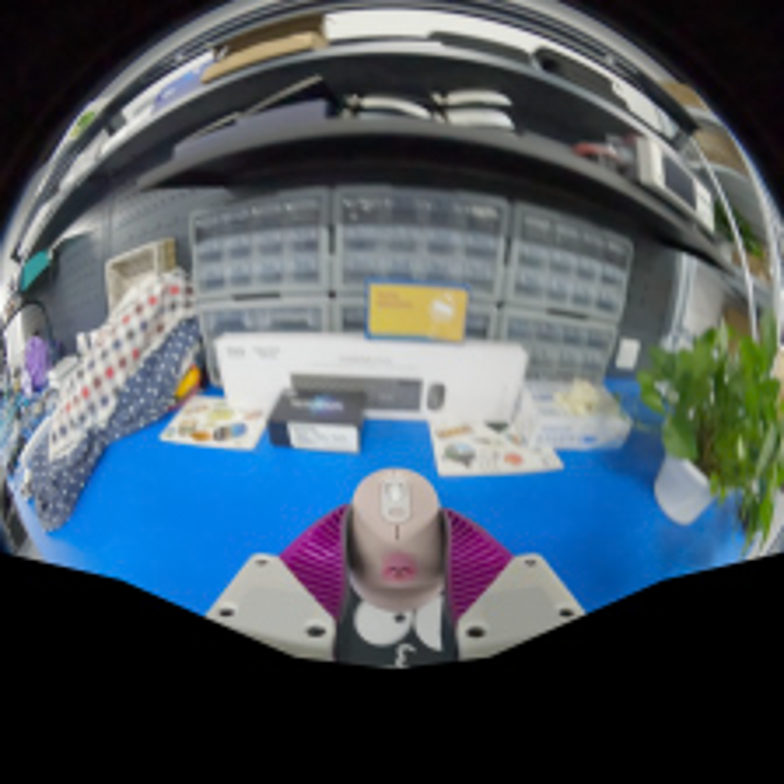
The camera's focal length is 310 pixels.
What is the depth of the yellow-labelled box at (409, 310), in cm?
46.3
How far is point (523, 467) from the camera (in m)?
0.438
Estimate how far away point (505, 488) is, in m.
0.401
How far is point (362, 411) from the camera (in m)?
0.470
